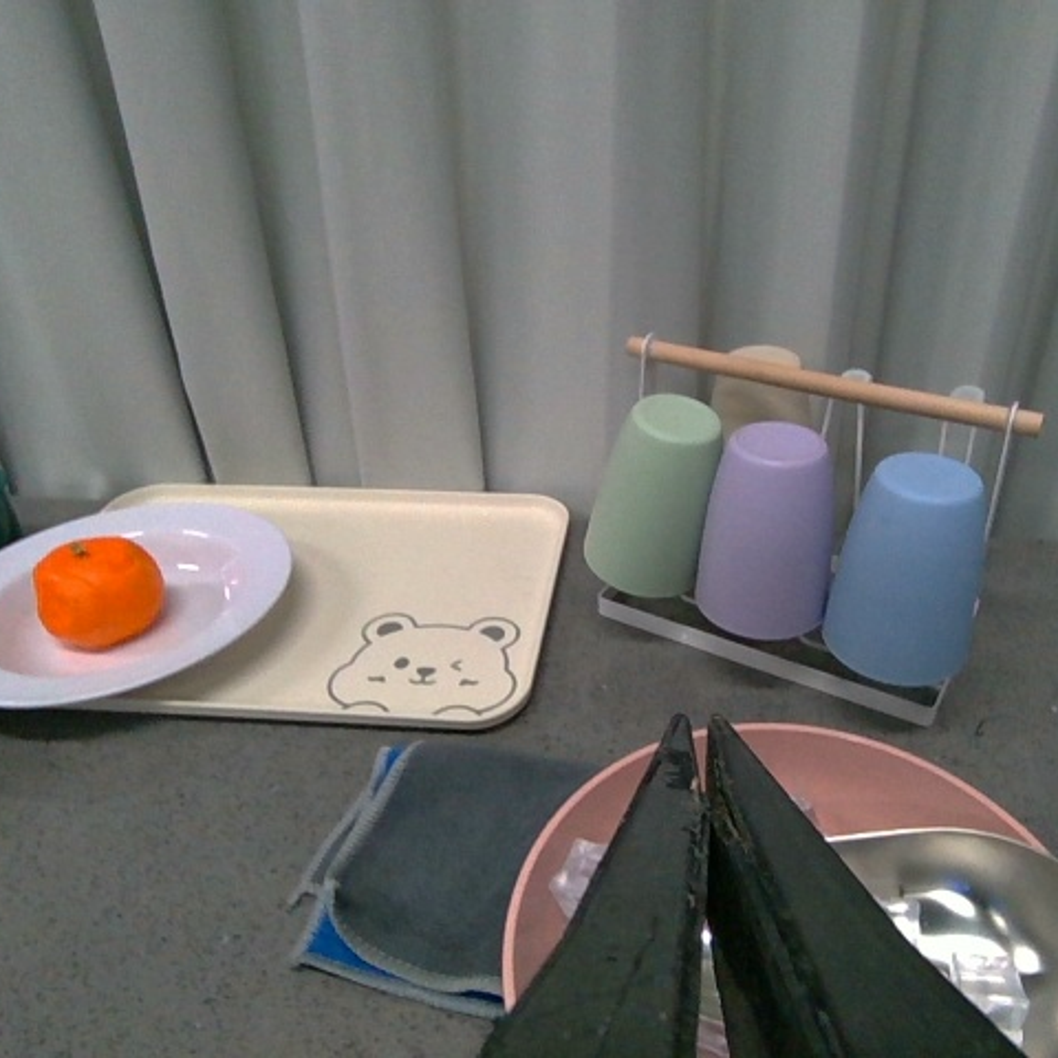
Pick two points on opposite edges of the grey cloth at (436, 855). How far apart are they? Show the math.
Real size ≈ 12.9 cm
Edges: (386, 987), (479, 745)
Apparent size = √((479 − 386)² + (987 − 745)²) = 259 px
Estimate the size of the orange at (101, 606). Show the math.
Real size ≈ 7.2 cm
Edges: (90, 538), (109, 646)
Apparent size = √((109 − 90)² + (646 − 538)²) = 110 px
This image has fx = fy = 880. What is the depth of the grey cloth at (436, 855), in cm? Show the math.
Depth = focal length × real size / apparent size = 880 × 12.9 / 259 = 43.8 cm
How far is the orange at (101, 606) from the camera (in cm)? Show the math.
Depth = focal length × real size / apparent size = 880 × 7.2 / 110 = 57.6 cm
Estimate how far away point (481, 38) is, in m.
0.566
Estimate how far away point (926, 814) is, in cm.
34.8
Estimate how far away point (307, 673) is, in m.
0.558
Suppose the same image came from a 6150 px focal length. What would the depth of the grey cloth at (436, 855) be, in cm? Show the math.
Depth = focal length × real size / apparent size = 6150 × 12.9 / 259 = 306.3 cm
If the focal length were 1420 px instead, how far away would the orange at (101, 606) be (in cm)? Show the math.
Depth = focal length × real size / apparent size = 1420 × 7.2 / 110 = 92.9 cm
